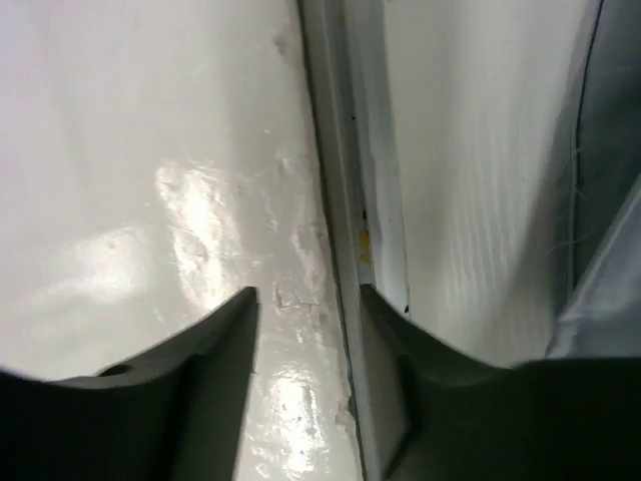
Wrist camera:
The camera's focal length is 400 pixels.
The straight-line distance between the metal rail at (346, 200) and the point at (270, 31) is 75 millimeters.
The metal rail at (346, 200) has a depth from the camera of 170 millimeters.
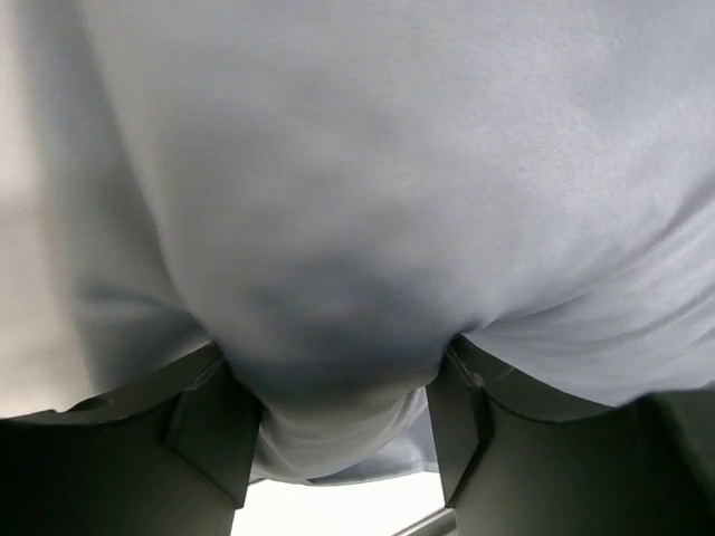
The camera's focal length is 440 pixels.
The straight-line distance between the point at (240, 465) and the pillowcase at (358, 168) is 84 millimeters.
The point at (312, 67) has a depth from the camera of 112 millimeters.
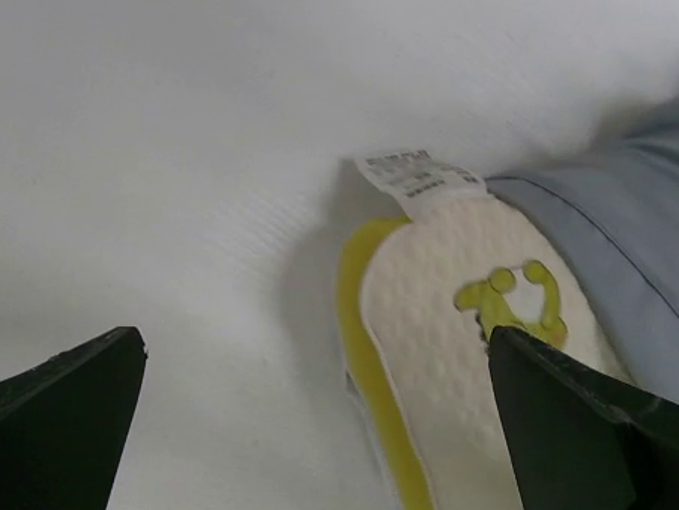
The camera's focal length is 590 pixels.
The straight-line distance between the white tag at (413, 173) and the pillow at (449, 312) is 81 millimeters.
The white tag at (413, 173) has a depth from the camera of 308 millimeters.
